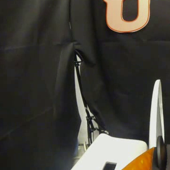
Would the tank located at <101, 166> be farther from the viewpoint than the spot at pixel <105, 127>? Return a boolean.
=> False
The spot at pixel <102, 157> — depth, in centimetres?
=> 52.0
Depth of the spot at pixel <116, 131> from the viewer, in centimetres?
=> 136.1
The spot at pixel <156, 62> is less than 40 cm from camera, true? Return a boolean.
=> False
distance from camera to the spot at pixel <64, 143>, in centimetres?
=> 117.7
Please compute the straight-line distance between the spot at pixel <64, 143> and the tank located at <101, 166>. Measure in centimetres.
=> 77.9
